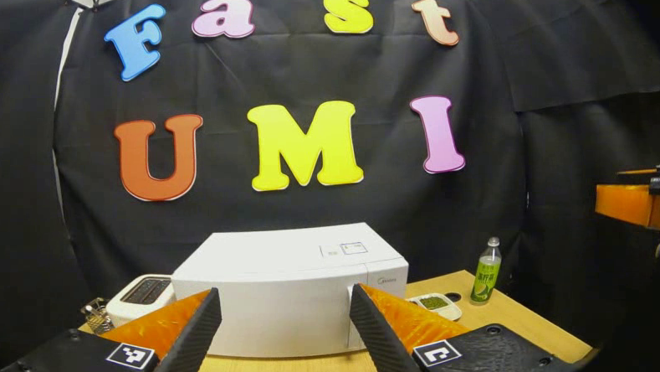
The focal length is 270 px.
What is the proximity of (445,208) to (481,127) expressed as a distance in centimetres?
36.9

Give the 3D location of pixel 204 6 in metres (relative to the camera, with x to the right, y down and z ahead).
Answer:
(-0.415, -0.728, 0.665)

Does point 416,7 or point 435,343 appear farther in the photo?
point 416,7

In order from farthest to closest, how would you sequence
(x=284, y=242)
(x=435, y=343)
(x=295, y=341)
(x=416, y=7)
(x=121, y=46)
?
1. (x=416, y=7)
2. (x=121, y=46)
3. (x=284, y=242)
4. (x=295, y=341)
5. (x=435, y=343)

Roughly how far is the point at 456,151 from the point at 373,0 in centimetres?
71.1

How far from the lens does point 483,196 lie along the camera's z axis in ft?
2.892

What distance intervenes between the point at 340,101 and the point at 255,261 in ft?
1.956

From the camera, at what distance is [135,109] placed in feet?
2.118

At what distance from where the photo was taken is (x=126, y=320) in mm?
311

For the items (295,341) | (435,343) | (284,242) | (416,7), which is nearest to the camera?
(435,343)

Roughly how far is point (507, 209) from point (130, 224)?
1.355 meters

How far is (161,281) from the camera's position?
46.7 centimetres

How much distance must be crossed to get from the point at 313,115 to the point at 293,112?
0.061 meters

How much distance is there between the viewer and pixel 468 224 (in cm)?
87.8

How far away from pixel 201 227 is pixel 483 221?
0.980 meters

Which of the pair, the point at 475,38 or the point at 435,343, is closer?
the point at 435,343

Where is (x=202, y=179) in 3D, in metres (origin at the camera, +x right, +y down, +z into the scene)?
(-0.366, -0.019, 0.709)

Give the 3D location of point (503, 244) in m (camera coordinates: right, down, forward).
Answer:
(0.679, 0.254, 0.850)

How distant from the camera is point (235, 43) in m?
0.709

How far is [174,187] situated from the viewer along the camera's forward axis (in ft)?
2.249

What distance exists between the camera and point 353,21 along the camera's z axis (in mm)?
776

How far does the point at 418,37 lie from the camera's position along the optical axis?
2.669 ft

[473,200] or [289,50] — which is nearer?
[289,50]
